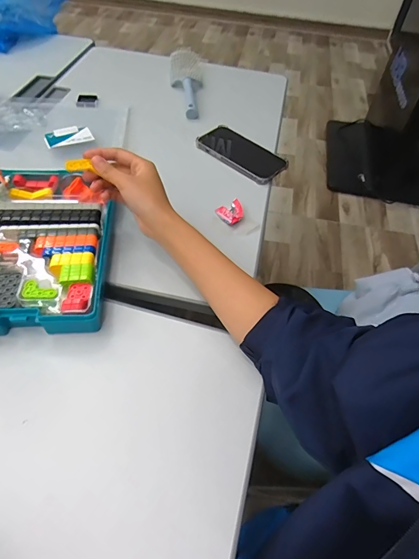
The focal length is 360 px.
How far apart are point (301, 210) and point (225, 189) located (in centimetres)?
96.0

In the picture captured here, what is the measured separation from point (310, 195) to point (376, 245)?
0.347 meters

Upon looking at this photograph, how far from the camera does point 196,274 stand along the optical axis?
1.410 feet

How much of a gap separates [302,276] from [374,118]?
1.154 meters

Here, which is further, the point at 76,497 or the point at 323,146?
the point at 323,146

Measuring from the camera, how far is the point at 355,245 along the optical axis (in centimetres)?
136.7

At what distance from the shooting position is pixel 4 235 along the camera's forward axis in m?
0.460

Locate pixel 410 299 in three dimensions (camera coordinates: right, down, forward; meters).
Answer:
(0.373, 0.036, 0.675)

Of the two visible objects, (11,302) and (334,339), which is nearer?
(334,339)

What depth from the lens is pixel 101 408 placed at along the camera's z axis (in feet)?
1.302

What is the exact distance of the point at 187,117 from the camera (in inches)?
28.16

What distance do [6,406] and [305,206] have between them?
1383mm

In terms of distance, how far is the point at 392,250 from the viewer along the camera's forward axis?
4.530 feet

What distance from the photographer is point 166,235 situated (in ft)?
1.415

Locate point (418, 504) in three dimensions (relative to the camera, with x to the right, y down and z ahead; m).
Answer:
(0.118, 0.127, 0.205)

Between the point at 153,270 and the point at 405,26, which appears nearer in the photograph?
the point at 153,270

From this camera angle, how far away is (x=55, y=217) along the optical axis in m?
0.484

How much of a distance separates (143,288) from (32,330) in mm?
140

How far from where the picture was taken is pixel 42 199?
1.667 feet

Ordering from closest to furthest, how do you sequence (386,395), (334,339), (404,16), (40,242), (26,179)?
(386,395), (334,339), (40,242), (26,179), (404,16)

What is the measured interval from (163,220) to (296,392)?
239mm

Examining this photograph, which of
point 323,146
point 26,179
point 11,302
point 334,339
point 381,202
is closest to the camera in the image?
point 334,339

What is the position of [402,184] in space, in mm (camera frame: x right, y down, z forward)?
(850, -416, 1595)
